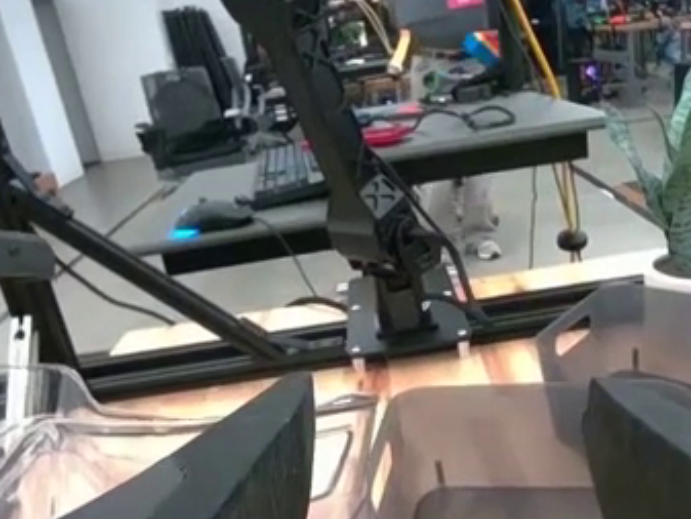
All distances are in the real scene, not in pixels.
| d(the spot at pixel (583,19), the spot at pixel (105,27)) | 141.9 in. |
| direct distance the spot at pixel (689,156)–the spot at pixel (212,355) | 20.0 in. |
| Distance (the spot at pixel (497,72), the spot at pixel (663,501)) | 54.1 in. |
